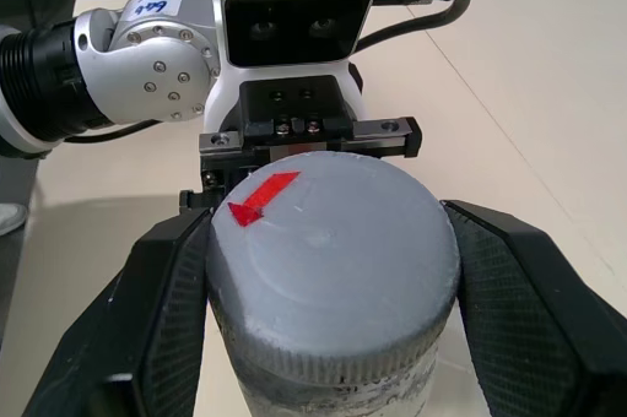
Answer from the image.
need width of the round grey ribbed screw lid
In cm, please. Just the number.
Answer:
4.5
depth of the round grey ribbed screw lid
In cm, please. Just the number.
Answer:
8.8
